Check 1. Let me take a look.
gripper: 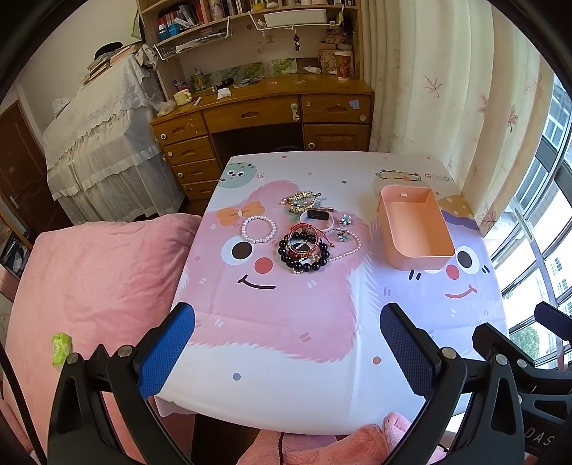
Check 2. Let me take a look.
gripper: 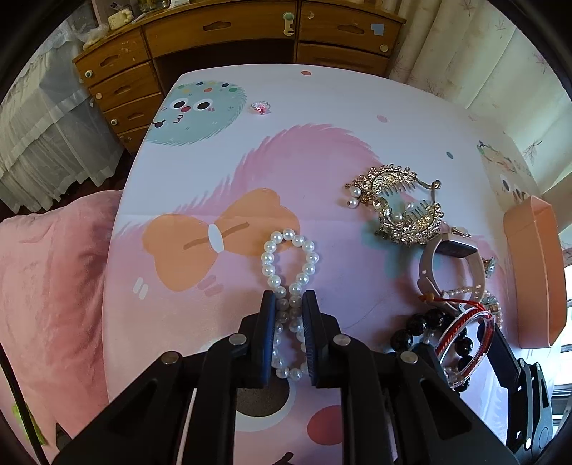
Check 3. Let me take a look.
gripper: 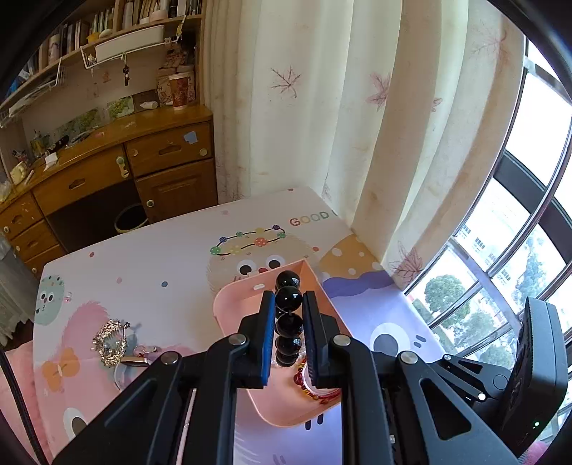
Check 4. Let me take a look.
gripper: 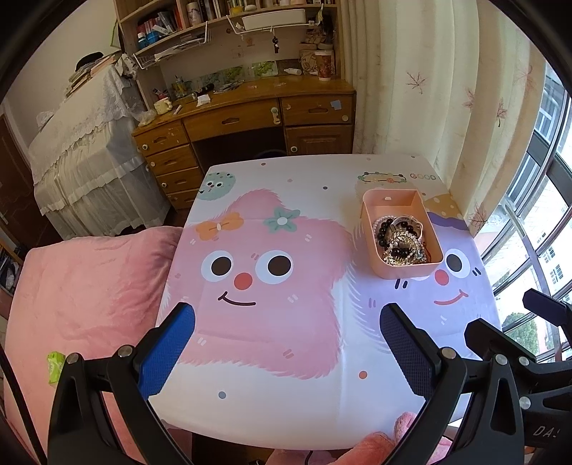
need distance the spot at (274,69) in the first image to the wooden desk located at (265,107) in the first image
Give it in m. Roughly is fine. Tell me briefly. Best guess: 0.56 metres.
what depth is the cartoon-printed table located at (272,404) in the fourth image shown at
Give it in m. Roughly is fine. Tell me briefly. 0.26 metres or so.
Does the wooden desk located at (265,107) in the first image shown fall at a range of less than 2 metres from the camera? Yes.
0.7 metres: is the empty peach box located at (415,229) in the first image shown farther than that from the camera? No.
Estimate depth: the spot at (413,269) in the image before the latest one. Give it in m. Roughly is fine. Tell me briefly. It's about 0.29 metres away.
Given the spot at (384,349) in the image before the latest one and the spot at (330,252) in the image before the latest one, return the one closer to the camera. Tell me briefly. Looks like the spot at (384,349) in the image before the latest one.
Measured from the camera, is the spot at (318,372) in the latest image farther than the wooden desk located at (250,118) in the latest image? No.
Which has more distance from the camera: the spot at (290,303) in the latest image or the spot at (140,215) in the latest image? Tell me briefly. The spot at (140,215) in the latest image is deeper.
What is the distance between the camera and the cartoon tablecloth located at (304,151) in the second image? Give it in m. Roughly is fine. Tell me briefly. Depth: 0.17 metres.
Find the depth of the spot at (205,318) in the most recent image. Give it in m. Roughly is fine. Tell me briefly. Maybe 0.35 metres.
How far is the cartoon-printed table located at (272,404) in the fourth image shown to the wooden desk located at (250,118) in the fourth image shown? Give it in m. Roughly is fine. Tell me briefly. 1.06 metres
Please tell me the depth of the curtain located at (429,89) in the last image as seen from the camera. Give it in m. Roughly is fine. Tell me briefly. It's 0.37 metres away.
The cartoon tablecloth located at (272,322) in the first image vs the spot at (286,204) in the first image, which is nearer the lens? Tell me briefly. Closer: the cartoon tablecloth located at (272,322) in the first image
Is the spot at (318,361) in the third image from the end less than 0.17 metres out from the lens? Yes.
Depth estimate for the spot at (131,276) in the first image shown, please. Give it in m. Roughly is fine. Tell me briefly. Estimated at 0.58 metres.
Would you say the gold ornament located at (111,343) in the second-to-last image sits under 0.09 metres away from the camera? No.
